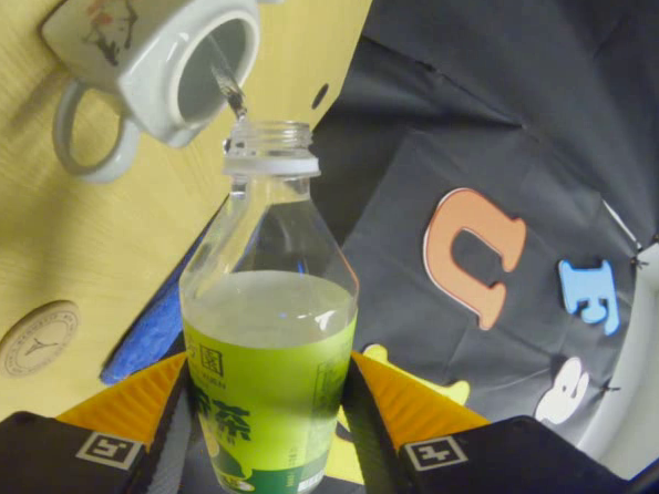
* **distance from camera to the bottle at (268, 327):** 3.8in
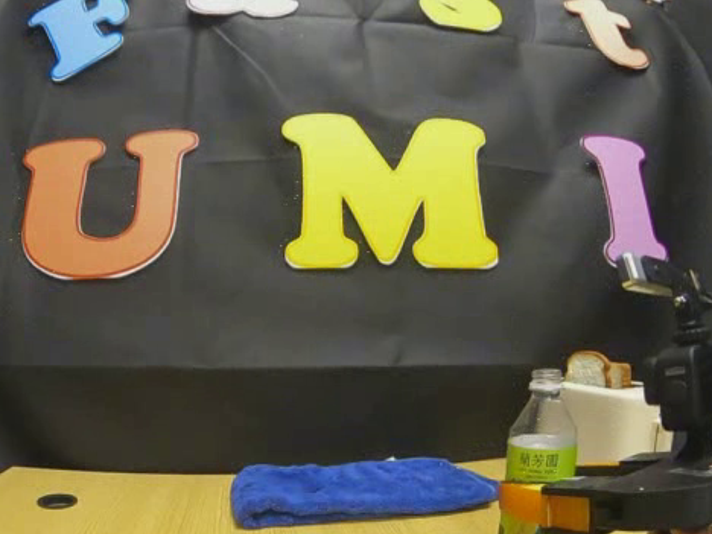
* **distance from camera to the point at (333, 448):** 25.6in
